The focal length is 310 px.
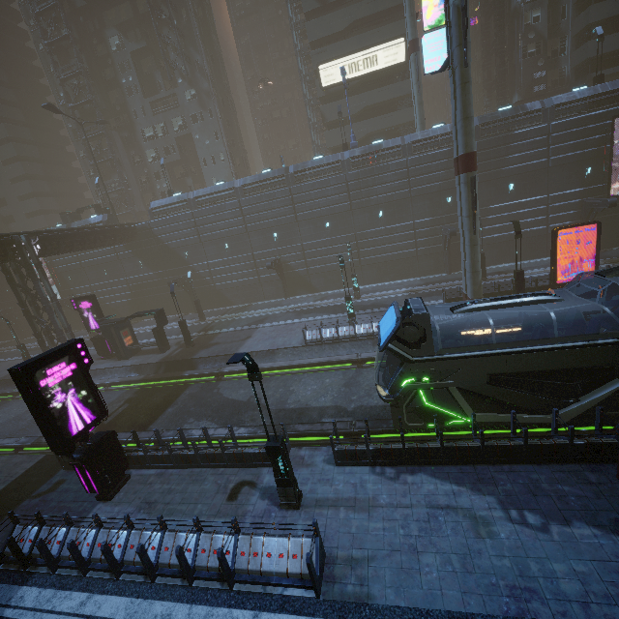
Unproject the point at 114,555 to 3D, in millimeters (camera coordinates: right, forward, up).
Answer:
(-5770, 9164, -7288)

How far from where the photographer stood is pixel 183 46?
43312 millimetres

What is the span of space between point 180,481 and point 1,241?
25245mm

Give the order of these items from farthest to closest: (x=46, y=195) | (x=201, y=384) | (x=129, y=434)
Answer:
(x=46, y=195), (x=201, y=384), (x=129, y=434)

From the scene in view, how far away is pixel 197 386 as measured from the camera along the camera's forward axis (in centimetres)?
2197

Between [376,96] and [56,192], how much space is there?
6175cm

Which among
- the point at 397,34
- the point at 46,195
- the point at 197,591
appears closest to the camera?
the point at 197,591

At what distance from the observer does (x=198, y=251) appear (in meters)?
37.4

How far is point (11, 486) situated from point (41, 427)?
6986 millimetres

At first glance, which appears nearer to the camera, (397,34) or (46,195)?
(397,34)

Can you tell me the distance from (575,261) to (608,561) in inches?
1119

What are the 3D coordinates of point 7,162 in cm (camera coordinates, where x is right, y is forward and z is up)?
(-5328, 5456, 2583)

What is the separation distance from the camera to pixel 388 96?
3834cm

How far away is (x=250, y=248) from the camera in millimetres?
36062

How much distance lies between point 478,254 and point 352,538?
1775 cm

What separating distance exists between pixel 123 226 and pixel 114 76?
2824 cm

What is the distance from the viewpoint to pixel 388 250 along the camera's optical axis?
1302 inches

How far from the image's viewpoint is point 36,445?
58.0 feet

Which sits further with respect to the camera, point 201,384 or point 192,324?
point 192,324

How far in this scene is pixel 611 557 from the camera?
700 centimetres

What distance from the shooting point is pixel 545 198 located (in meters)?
28.9

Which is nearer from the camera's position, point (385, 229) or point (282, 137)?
point (385, 229)

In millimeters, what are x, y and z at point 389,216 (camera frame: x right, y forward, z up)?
(8282, 32125, 9688)
